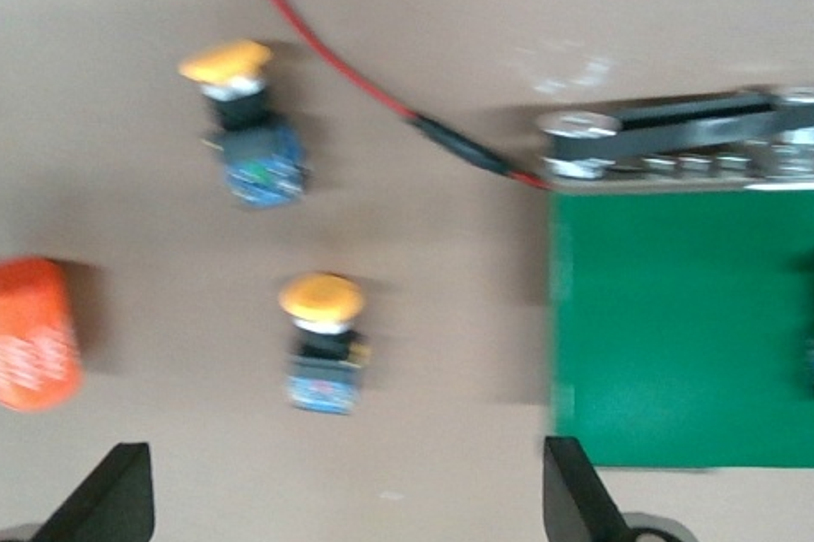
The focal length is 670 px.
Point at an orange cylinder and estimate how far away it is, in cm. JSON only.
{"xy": [17, 300], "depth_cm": 36.7}
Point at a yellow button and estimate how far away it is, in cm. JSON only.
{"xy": [317, 298], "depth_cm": 36.3}
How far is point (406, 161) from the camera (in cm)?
35.0
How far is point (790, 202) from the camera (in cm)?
26.6
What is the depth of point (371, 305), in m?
0.390
